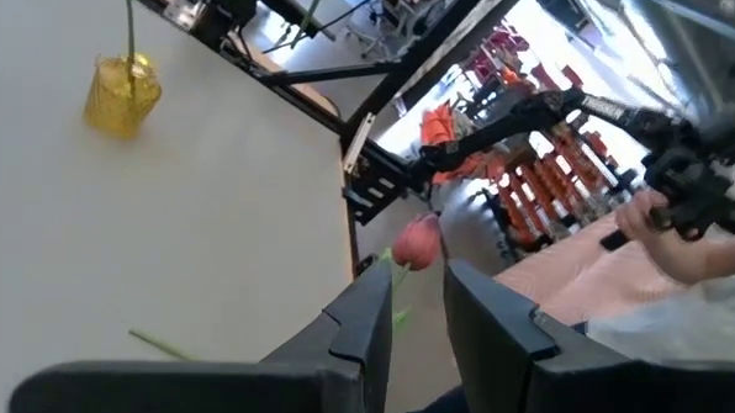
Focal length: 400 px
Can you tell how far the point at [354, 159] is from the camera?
roughly 0.92 m
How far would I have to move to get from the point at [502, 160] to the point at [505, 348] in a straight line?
roughly 3.17 m
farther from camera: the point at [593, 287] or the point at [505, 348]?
the point at [593, 287]
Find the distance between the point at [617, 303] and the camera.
roughly 1.76 m
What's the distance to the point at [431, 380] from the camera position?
roughly 2.02 m
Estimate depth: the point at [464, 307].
roughly 0.08 m
